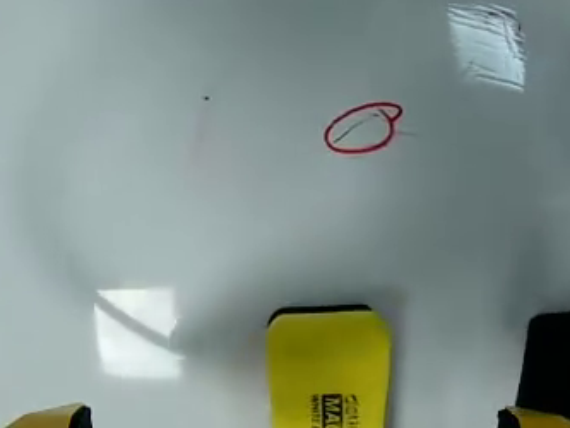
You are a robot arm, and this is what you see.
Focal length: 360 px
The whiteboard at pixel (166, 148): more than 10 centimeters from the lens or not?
yes
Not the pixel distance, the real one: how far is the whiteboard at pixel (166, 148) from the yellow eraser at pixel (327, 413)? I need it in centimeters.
14.1
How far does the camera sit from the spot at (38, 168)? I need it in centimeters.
16.9
